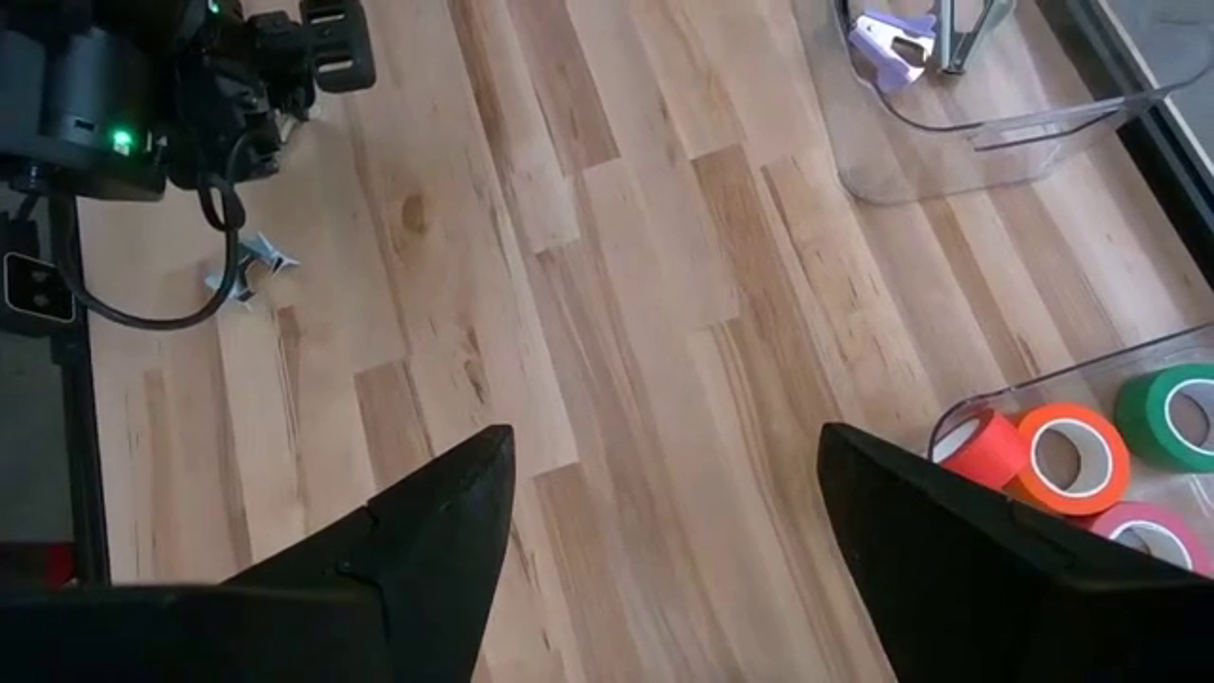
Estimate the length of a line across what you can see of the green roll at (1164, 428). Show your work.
Actual span ~ 5.5 cm
Opposite edges: (1164, 370), (1164, 467)
Span in the image = 467 - 370 = 97 px
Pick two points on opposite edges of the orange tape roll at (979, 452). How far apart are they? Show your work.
Actual span ~ 3.7 cm
Opposite edges: (957, 427), (1010, 480)
Span in the image = sqrt((1010 - 957)**2 + (480 - 427)**2) = 75 px
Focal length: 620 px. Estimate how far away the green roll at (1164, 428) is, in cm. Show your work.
Distance = focal length * actual span / span in the image = 620 * 5.5 / 97 = 35.2 cm
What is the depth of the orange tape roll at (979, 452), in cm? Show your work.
Distance = focal length * actual span / span in the image = 620 * 3.7 / 75 = 30.6 cm
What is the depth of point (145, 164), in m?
0.285
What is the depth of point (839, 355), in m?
0.390
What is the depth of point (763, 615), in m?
0.358
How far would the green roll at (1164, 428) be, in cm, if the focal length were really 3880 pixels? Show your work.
Distance = focal length * actual span / span in the image = 3880 * 5.5 / 97 = 220.0 cm
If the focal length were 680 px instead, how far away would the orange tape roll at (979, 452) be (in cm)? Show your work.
Distance = focal length * actual span / span in the image = 680 * 3.7 / 75 = 33.5 cm
